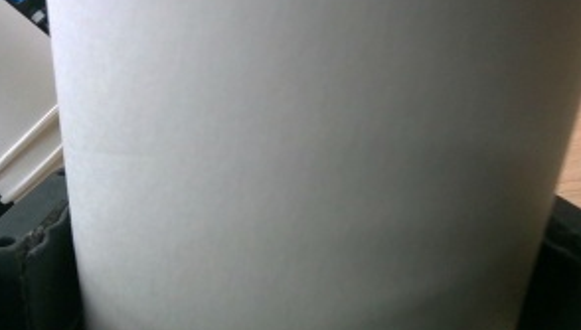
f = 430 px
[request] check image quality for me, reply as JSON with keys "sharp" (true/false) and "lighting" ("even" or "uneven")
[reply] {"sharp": false, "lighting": "uneven"}
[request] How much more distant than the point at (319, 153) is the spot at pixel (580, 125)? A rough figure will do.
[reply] The spot at pixel (580, 125) is farther from the camera than the point at (319, 153) by 10in.
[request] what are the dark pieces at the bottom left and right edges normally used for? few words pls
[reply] probably gripping objects, as gripper fingers
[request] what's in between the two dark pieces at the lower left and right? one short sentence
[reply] A large, pale grey, smooth-looking surface sits between them.
